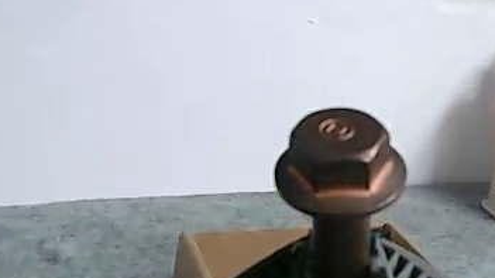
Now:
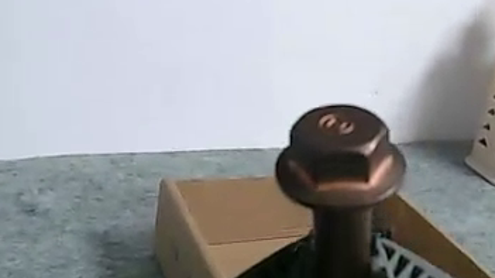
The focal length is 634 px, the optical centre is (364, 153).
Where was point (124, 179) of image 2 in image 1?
[144, 225]
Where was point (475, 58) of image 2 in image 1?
[493, 103]
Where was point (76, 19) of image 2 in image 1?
[102, 68]
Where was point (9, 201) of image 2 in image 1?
[31, 248]
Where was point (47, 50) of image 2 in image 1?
[73, 98]
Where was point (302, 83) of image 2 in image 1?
hidden
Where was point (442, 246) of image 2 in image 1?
out of view
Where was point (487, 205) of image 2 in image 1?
out of view
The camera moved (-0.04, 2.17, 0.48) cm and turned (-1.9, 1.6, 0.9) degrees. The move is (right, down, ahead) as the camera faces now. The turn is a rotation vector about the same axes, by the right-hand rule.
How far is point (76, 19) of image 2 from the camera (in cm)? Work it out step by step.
Match in image 1: (102, 68)
Lens distortion: small
Corrected for the turn = (102, 68) rotated by (1.9, -1.6, -0.9) degrees = (78, 50)
Shift in y = 50 - 19 = 31 px
Pixels from centre = 50 - 153 = -103 px
Depth = (focal length * move down - pixels from centre * move ahead) / shift = (634 * 2.17 - (-103) * 0.48) / 31 = (1375.78 - (-49.44)) / 31 = 1425.22 / 31 = 46.0 cm
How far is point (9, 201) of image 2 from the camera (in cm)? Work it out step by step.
Match in image 1: (31, 248)
Lens distortion: small
Corrected for the turn = (31, 248) rotated by (1.9, -1.6, -0.9) degrees = (11, 233)
Shift in y = 233 - 201 = 32 px
Pixels from centre = 233 - 153 = 80 px
Depth = (focal length * move down - pixels from centre * move ahead) / shift = (634 * 2.17 - 80 * 0.48) / 32 = (1375.78 - 38.4) / 32 = 1337.38 / 32 = 41.8 cm
